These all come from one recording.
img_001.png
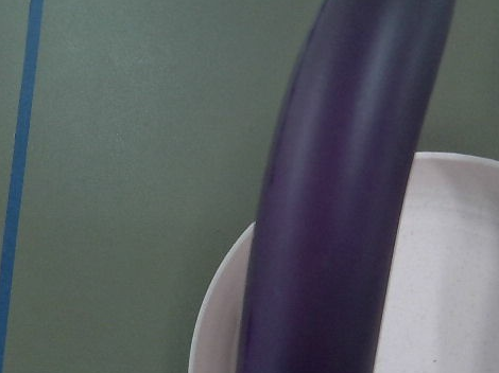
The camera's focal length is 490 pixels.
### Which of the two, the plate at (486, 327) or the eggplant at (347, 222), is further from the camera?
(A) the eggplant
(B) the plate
B

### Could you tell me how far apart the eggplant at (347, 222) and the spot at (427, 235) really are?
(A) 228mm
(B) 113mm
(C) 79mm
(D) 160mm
D

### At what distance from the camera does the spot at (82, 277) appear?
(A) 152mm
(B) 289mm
B

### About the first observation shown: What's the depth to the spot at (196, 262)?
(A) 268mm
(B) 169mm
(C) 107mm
A

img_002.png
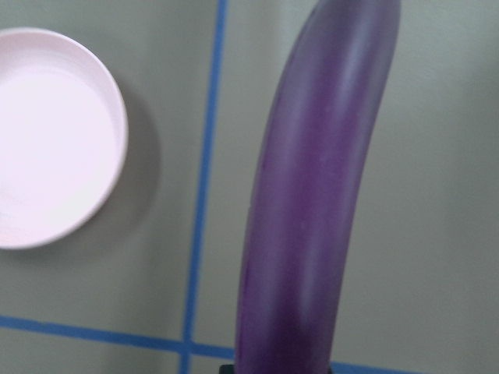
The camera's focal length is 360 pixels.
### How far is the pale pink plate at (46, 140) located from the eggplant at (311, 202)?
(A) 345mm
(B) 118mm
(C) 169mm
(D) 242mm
A

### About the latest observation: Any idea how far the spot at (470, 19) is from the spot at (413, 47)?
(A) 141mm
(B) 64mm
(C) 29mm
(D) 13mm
B

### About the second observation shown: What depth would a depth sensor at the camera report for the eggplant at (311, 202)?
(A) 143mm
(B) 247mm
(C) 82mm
C

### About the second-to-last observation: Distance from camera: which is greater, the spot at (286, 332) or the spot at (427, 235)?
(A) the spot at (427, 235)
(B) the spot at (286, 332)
A

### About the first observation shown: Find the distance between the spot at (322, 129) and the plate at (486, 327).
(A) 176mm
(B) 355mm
A

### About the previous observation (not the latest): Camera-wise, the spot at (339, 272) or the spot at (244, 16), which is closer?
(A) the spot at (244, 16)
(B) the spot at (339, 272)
B

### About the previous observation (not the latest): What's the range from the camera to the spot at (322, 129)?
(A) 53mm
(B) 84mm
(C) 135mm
B

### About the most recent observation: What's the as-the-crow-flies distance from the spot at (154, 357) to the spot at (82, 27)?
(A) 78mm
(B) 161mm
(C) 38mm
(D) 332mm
D

